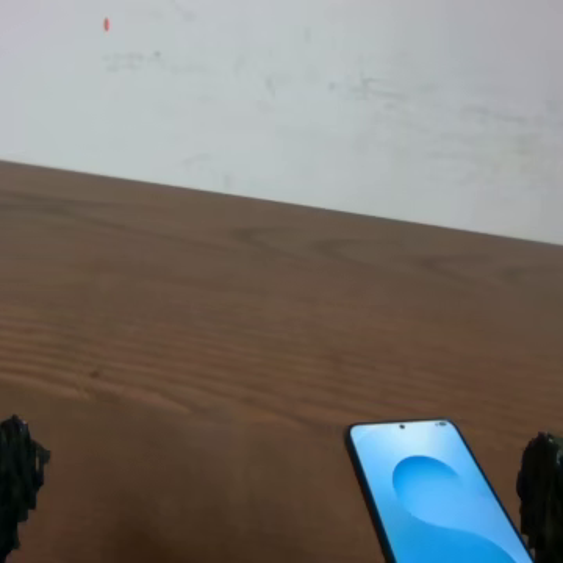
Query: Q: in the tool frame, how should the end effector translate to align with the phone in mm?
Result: Right 87 mm, then down 159 mm
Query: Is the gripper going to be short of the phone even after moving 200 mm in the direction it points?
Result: No
